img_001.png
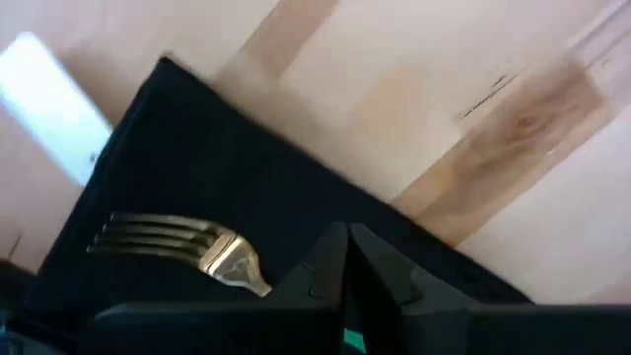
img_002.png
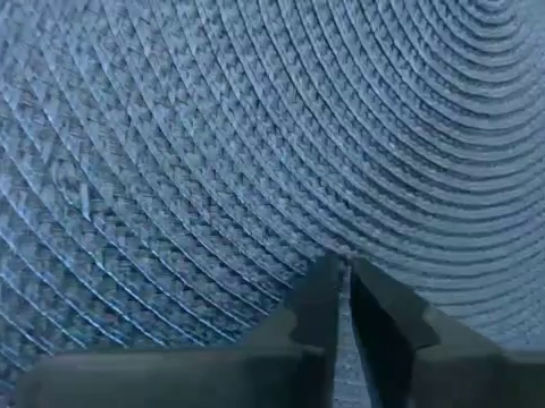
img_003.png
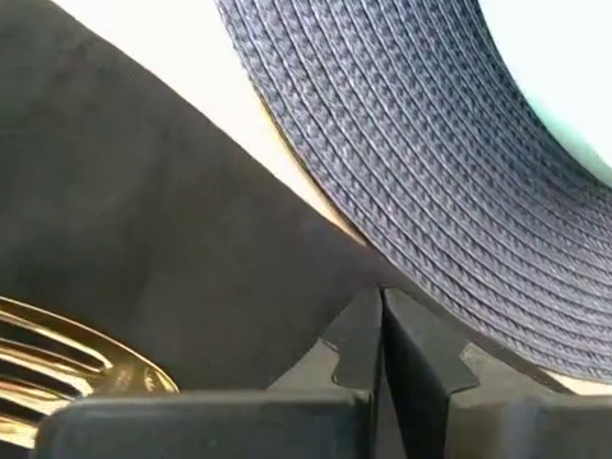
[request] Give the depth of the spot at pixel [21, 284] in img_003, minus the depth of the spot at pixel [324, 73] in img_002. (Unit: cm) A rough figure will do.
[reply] -2 centimeters
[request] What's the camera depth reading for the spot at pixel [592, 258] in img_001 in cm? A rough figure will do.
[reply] 18 centimeters
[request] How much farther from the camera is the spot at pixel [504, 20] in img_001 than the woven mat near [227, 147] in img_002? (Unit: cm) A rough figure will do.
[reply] 2 centimeters
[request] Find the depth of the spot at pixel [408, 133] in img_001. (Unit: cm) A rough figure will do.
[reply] 14 centimeters
